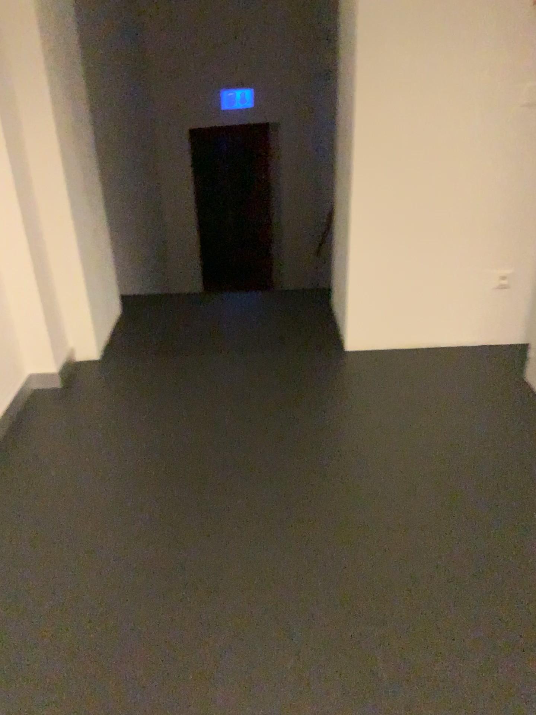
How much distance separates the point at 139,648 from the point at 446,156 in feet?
7.15

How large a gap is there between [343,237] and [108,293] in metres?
1.31

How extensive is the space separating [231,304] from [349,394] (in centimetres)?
120

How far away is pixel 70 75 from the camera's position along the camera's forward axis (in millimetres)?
2600

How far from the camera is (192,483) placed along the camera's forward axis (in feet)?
6.88

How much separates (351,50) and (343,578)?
2026 millimetres

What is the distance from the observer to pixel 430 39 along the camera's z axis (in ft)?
7.69

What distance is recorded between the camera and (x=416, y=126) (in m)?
2.49

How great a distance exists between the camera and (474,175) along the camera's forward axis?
2592 mm

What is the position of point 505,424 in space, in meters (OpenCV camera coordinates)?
(0.94, 0.29, 2.36)

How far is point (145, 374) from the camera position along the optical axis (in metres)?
2.79

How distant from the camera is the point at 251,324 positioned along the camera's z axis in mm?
3262

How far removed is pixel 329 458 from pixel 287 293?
65.5 inches

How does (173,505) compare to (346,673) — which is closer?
(346,673)

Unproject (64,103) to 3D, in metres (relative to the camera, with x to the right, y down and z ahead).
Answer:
(-0.86, -1.05, 2.54)

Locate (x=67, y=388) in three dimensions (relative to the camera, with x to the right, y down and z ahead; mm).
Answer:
(-892, 172, 2670)

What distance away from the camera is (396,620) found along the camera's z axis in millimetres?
1569

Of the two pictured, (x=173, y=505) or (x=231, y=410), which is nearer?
(x=173, y=505)

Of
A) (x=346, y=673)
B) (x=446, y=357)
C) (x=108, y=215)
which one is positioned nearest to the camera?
(x=346, y=673)

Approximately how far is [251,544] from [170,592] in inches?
11.1

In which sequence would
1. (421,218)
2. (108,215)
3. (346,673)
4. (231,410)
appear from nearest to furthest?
(346,673), (231,410), (421,218), (108,215)

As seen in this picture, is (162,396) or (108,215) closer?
(162,396)

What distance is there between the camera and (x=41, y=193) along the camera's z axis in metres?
2.52
